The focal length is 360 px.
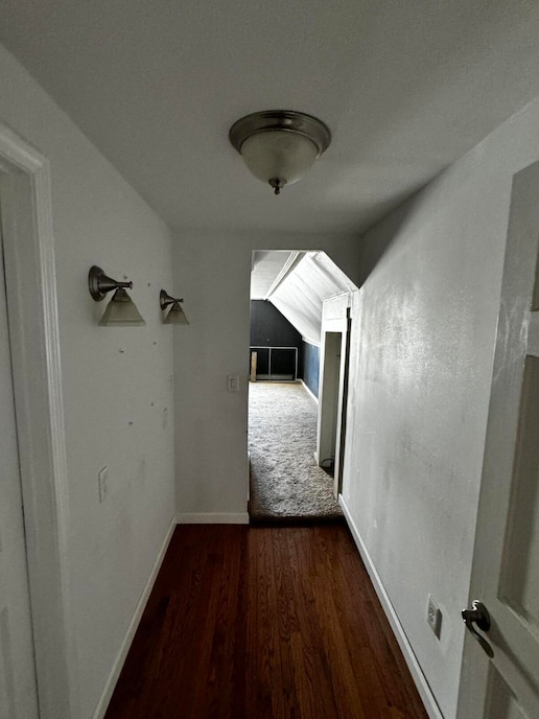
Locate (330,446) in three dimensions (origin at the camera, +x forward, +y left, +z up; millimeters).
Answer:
(3951, -674, -974)

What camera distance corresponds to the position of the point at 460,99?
3.30ft

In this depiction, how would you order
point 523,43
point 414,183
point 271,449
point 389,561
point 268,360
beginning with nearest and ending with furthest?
point 523,43 → point 414,183 → point 389,561 → point 271,449 → point 268,360

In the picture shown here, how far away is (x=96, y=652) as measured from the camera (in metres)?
1.32

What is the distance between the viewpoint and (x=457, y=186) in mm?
1374

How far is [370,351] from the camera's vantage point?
2372mm

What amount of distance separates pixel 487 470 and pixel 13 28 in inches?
57.1

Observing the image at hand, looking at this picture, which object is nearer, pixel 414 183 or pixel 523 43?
pixel 523 43

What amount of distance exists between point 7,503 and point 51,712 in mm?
715

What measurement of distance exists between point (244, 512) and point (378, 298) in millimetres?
1886

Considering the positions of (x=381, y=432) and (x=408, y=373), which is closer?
(x=408, y=373)

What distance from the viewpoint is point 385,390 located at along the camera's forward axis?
6.75 feet

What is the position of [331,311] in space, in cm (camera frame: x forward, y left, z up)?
(367, -63, 47)

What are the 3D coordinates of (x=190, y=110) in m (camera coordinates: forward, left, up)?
(1.06, 0.23, 0.72)

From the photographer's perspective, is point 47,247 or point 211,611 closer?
point 47,247

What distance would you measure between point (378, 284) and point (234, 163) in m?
1.20

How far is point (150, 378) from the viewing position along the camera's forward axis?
80.2 inches

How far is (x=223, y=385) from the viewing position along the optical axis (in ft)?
8.80

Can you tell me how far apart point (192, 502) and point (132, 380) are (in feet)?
4.77

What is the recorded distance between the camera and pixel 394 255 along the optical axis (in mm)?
1988

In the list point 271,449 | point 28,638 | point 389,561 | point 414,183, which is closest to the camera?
point 28,638

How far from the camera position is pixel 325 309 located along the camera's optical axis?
3967 millimetres

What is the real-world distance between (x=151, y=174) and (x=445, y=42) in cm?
116
